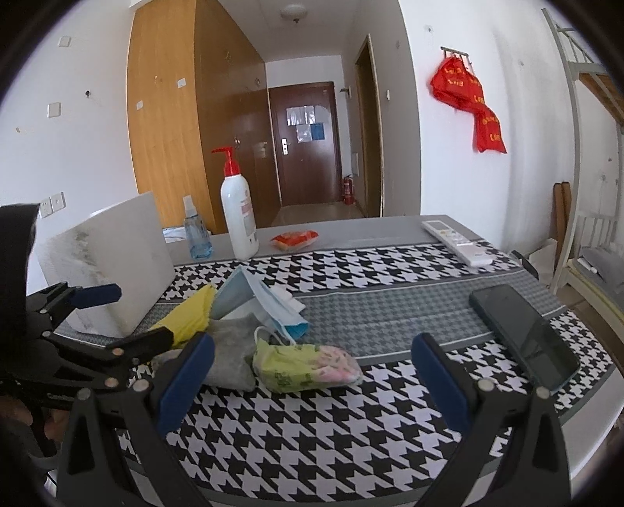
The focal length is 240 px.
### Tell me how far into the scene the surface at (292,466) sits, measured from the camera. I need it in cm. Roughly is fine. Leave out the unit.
12

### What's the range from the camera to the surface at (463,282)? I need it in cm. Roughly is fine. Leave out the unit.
28

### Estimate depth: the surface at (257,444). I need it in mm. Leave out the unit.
135

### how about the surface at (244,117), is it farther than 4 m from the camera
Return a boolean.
false

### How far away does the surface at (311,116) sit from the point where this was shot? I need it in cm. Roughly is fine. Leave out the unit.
322

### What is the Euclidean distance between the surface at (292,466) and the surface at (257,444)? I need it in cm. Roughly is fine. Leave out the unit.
3

